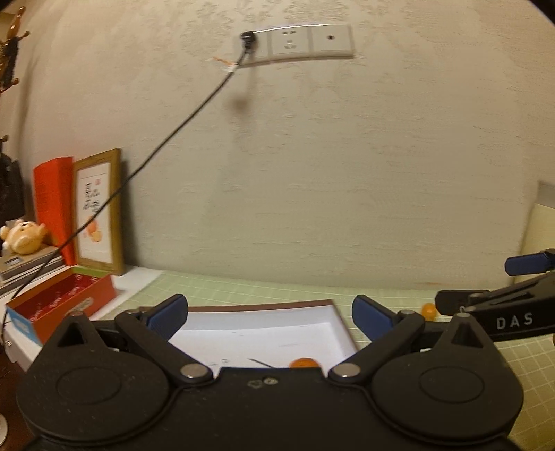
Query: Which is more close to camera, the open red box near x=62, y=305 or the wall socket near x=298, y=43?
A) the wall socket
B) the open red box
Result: B
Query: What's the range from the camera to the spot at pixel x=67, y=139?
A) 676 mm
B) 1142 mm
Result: A
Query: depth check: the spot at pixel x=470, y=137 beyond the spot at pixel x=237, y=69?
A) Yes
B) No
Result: B
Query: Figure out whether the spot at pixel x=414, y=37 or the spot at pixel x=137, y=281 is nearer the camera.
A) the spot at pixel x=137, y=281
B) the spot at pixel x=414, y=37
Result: B
